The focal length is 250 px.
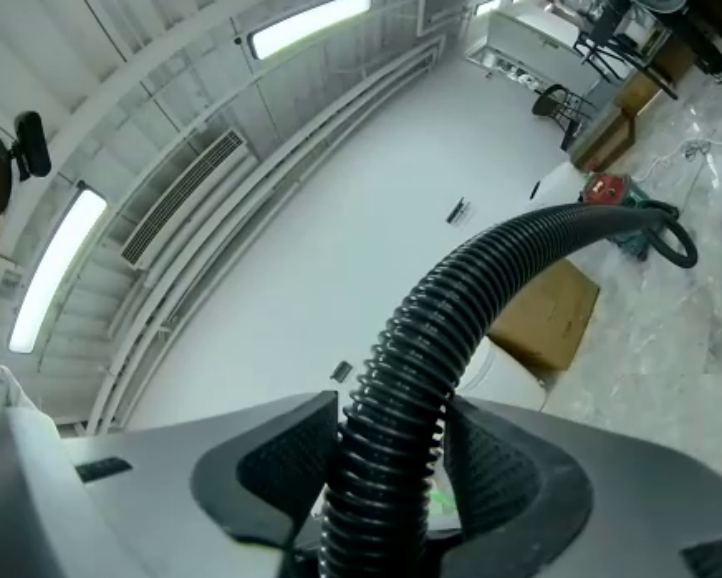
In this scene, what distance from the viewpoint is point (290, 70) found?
5.660 ft

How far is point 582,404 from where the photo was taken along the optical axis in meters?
0.838

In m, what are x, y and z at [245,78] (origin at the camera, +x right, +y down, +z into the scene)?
(-0.934, -1.586, 1.490)

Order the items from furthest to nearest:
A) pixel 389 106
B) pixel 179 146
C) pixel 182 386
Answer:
pixel 389 106, pixel 182 386, pixel 179 146

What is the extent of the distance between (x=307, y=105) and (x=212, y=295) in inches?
82.90

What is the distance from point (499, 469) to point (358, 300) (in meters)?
2.065

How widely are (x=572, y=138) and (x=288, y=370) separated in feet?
14.051

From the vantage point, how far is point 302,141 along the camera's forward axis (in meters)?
2.142

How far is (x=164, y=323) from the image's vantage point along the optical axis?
6.657ft

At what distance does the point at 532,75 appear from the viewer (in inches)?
112.17

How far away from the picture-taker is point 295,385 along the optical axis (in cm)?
203.1

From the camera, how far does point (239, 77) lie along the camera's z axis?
1442 millimetres

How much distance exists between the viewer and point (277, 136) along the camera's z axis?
218.3 cm

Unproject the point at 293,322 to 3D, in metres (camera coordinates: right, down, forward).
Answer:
(-0.577, 0.287, 2.142)

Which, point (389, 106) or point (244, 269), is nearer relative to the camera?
point (244, 269)

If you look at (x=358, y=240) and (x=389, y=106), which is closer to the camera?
(x=358, y=240)

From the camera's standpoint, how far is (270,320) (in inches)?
85.19

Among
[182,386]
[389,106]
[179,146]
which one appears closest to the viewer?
[179,146]

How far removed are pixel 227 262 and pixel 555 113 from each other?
4150 millimetres

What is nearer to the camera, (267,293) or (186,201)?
(186,201)

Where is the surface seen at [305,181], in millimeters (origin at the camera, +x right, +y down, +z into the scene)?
(-592, -1105, 2448)

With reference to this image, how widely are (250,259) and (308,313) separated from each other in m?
0.793

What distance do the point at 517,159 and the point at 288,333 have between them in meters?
3.035
